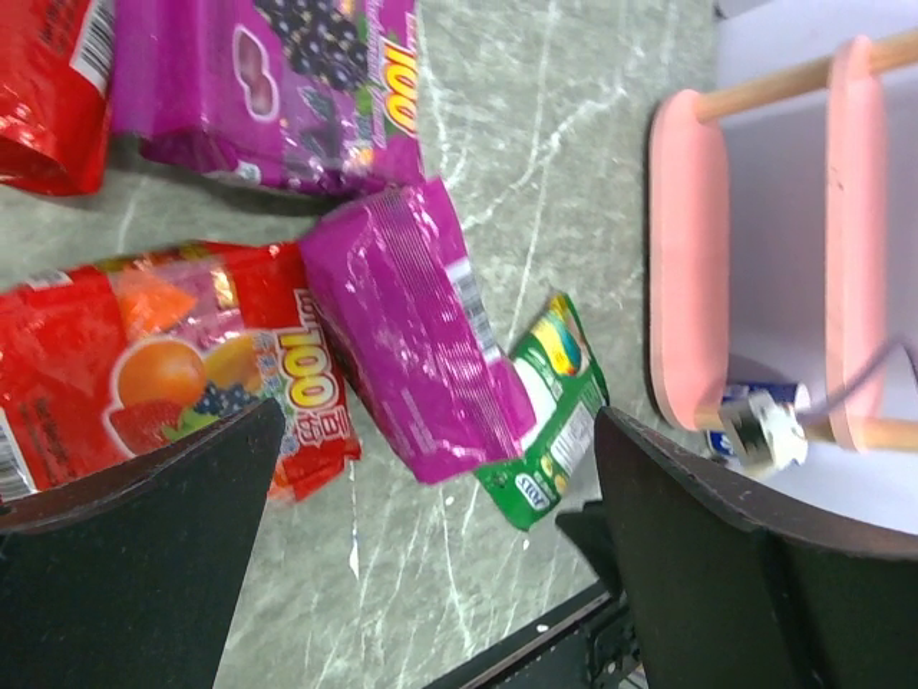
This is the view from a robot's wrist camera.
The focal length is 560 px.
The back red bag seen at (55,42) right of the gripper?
No.
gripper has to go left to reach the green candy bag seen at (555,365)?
No.
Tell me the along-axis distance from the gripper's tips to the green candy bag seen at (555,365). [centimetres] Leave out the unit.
21.6
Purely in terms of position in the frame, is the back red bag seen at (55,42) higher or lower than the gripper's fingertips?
Higher.
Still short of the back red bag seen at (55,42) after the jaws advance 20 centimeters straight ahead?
No.
